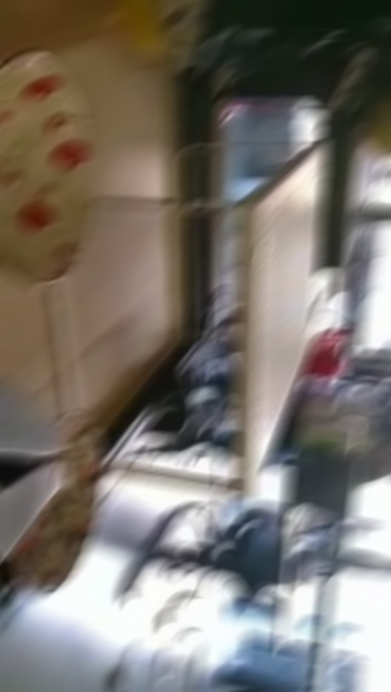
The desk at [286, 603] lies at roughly 11 feet from the camera.
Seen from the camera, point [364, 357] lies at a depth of 12 feet.
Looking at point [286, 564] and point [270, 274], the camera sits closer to point [270, 274].
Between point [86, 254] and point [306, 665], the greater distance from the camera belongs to point [306, 665].
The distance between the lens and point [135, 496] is 10 feet.
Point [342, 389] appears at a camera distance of 8 feet.
